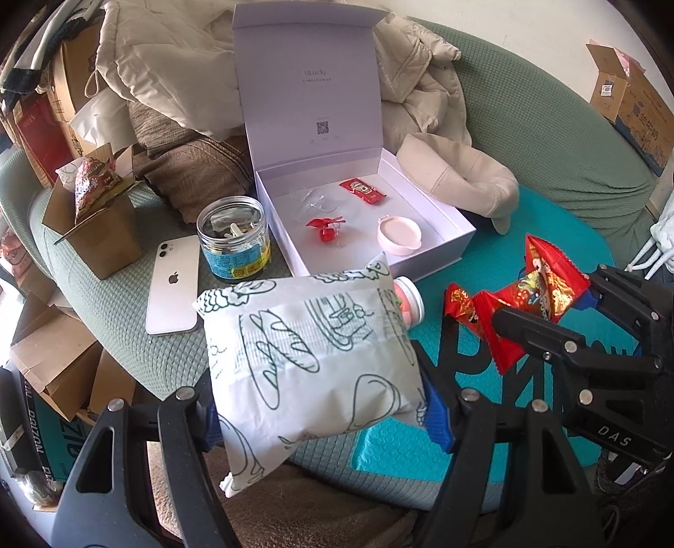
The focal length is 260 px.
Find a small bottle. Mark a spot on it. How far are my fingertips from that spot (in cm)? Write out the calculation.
Where the fingertips would meet: at (328, 337), depth ≈ 13.1 cm
Small bottle: at (407, 297), depth ≈ 23.0 cm
Forward = object depth − fingertip depth = 23.0 − 13.1 = 9.9 cm
Right of the fingertips ≈ 7.2 cm
Down from the fingertips ≈ -1.0 cm
Total distance = √(forward² + right² + down²) = √(9.9² + 7.2² + (-1.0)²) = 12.3 cm
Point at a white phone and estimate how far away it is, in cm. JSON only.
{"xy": [173, 286], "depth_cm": 27.2}
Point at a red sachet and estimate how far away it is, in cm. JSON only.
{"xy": [362, 189], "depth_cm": 39.2}
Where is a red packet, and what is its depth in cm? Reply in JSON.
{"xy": [461, 303], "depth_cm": 25.8}
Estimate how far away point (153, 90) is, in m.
0.193
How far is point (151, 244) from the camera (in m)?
0.316
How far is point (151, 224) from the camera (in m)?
0.338
